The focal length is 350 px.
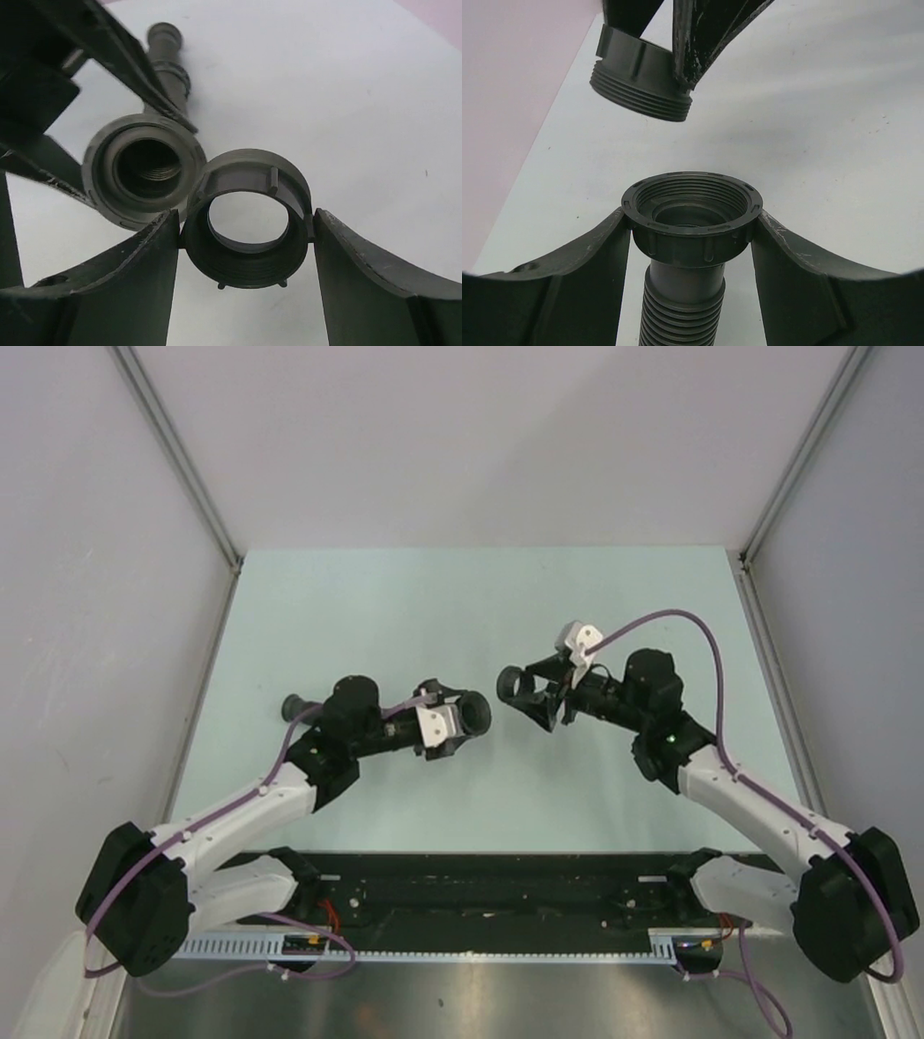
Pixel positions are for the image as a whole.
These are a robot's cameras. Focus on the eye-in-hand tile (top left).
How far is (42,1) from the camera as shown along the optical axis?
0.159 metres

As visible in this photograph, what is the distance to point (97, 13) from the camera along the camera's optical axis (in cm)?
16.7

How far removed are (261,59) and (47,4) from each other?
1.407 feet

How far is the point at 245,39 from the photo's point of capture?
22.94 inches

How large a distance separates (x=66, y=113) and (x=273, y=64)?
12.53 inches

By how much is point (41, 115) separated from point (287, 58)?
1.390 ft

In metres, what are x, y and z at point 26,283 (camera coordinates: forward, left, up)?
(0.365, 0.213, -0.116)

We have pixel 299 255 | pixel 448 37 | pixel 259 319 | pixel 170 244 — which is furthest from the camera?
pixel 448 37

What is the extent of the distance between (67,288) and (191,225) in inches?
3.14

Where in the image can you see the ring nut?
(244, 222)

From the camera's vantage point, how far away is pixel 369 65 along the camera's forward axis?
54.6cm

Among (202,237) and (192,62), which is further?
(192,62)

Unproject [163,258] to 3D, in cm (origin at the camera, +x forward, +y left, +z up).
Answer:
(11.4, 2.2, -2.8)

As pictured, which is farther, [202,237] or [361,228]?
[361,228]

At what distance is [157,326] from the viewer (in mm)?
107

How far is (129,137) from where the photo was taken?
19.7 centimetres

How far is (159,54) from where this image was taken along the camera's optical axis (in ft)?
1.608

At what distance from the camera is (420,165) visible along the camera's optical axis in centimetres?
44.1
